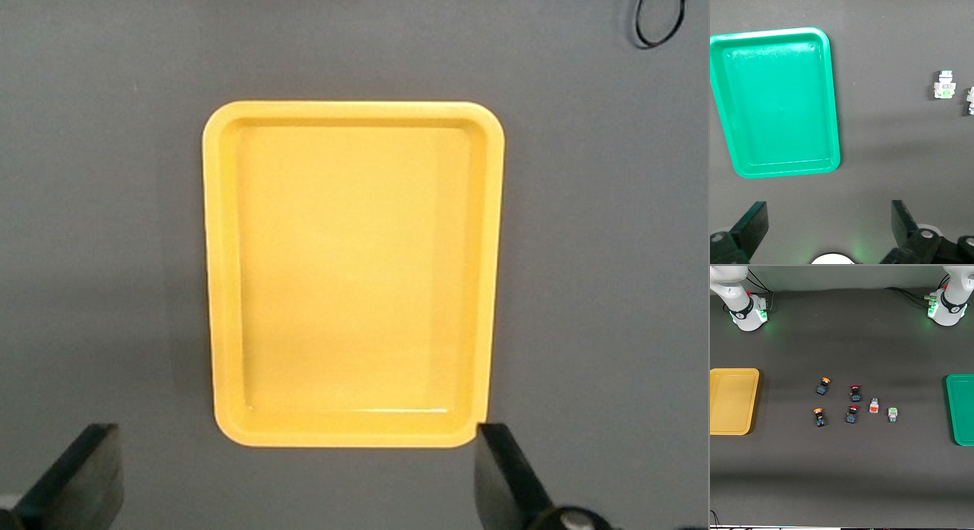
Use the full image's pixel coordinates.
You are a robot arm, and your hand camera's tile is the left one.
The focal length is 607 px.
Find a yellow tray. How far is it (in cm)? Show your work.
Pixel: (354, 271)
Edges: (353, 102), (353, 448)
Apparent size = 448 - 102 = 346 px
Physical size ~ 33.8 cm
Depth = focal length * physical size / apparent size = 607 * 33.8 / 346 = 59.3 cm
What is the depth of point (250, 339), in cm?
60.0
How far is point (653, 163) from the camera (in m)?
0.558
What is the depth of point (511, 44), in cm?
53.8
